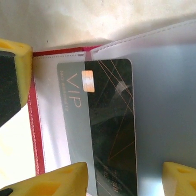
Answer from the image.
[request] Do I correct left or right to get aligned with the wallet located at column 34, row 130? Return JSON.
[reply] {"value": "left"}
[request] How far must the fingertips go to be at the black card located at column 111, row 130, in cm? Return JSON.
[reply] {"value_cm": 2}
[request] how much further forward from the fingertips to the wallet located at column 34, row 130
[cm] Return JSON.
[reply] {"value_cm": 5}
